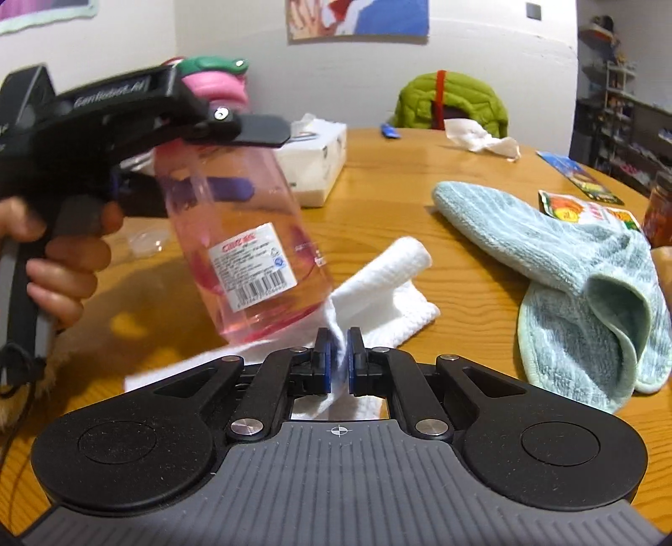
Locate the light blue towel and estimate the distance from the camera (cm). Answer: (x=579, y=286), 14 centimeters
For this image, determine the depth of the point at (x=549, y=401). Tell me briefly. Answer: The camera sees the point at (x=549, y=401) at a depth of 6 centimeters.
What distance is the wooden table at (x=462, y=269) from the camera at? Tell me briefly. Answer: From the lens, the wooden table at (x=462, y=269) is about 24 centimeters away.
